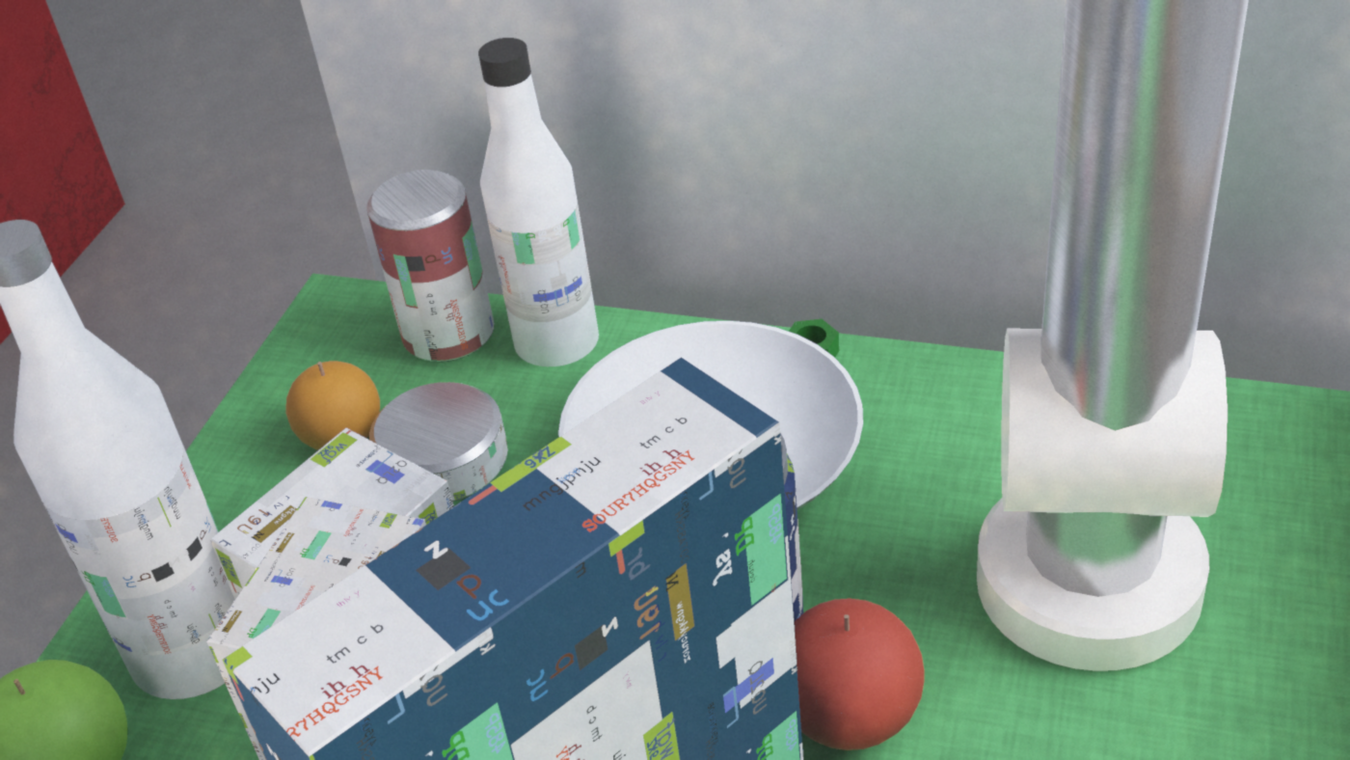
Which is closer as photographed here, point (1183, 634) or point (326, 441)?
point (1183, 634)

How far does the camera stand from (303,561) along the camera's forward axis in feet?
2.521

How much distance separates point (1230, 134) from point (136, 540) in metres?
0.711

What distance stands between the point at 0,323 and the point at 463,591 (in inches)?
82.59

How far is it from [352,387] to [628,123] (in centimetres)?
28.8

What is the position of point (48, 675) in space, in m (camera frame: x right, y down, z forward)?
(-0.331, 0.156, 0.855)

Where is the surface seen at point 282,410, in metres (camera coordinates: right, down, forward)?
(-0.269, 0.021, 1.109)

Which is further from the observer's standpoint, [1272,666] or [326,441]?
[326,441]

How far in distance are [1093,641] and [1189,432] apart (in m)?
0.139

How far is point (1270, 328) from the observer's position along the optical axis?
3.716 feet

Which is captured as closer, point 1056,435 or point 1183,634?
point 1056,435

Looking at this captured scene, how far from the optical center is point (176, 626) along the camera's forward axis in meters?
0.891

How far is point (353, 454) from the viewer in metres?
0.927

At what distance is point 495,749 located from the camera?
590 millimetres

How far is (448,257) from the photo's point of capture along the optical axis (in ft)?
3.521

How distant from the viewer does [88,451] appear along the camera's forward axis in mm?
804

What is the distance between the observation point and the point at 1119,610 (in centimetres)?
86.9

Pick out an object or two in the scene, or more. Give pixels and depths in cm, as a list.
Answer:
- can (431, 264): 107.0 cm
